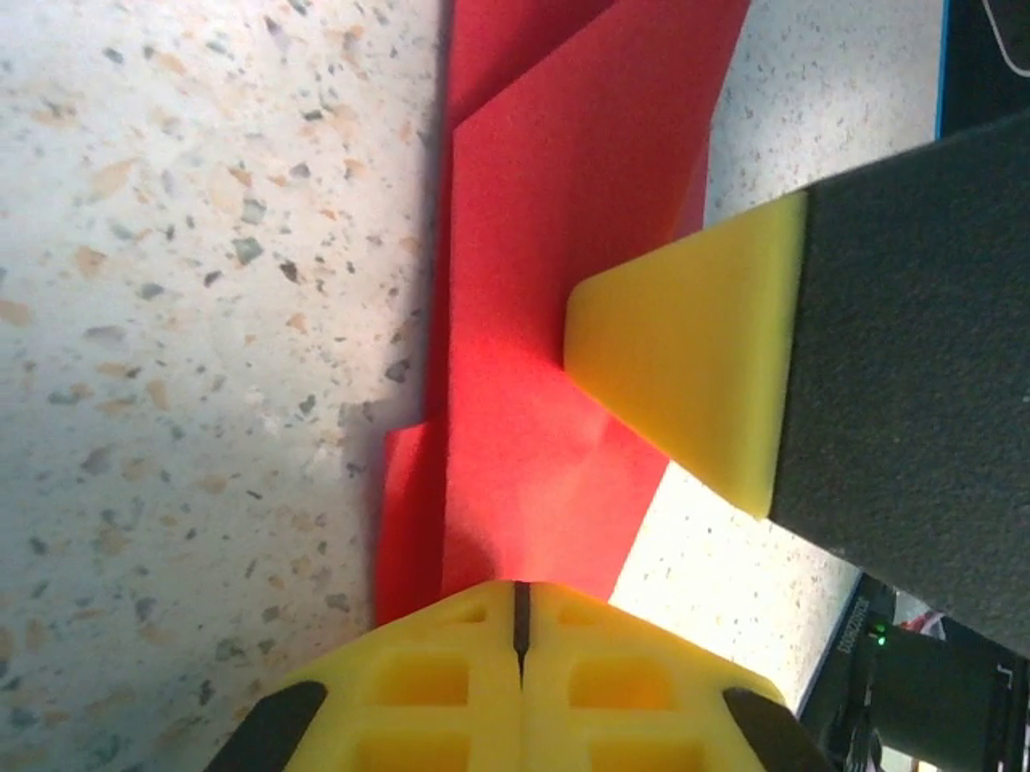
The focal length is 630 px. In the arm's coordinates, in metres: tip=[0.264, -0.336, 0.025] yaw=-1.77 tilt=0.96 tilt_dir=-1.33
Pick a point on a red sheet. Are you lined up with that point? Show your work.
Red sheet: pixel (581, 100)
Spot straight below the gripper: (468, 594)
Offset right in the image ≈ 0.022 m
Offset up in the image ≈ 0.080 m
Image right, in the arm's axes = (cos(yaw), sin(yaw)) = (cos(-1.77), sin(-1.77)) = (-0.198, -0.980)
Image up, in the arm's axes = (-sin(yaw), cos(yaw)) = (0.980, -0.198)
Move = offset right × image right + offset up × image up = 0.022 × (-0.198, -0.980) + 0.080 × (0.980, -0.198) = (0.074, -0.037) m
Target = tip + move = (0.264, -0.336) + (0.074, -0.037) = (0.338, -0.373) m
Distance to move = √(0.074² + (-0.037)²) = 0.083 m
Lined up (within 0.02 m)? 0.083 ≥ 0.02, so no
